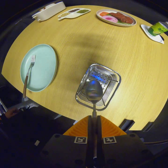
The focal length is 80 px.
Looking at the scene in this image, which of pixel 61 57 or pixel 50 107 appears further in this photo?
pixel 50 107

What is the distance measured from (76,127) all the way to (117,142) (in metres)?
0.065

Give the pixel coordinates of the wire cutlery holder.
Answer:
(107,69)

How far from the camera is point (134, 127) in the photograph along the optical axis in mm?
254

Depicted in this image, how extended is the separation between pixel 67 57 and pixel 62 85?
0.118 metres

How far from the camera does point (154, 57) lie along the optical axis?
203 millimetres

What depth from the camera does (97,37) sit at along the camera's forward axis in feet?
0.787

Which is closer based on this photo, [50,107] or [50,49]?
[50,49]

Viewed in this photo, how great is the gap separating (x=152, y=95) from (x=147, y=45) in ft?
0.848

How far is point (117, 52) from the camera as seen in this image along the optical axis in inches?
9.25

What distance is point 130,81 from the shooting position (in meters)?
0.239

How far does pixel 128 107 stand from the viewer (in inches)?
9.82

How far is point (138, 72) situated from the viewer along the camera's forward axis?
0.751 ft

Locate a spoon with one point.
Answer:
(94,91)

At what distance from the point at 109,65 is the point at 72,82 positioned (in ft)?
0.477

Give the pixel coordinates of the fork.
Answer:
(25,82)

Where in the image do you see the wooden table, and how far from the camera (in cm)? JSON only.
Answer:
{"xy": [131, 69], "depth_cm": 23.3}

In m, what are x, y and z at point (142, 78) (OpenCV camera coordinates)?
(0.219, -0.028, 0.228)

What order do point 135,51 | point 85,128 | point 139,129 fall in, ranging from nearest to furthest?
point 85,128 < point 135,51 < point 139,129

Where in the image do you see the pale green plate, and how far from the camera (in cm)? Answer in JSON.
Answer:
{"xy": [44, 67], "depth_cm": 27.5}

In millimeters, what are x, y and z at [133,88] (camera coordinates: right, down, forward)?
(182, 18, 239)

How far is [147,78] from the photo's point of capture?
22.3 centimetres
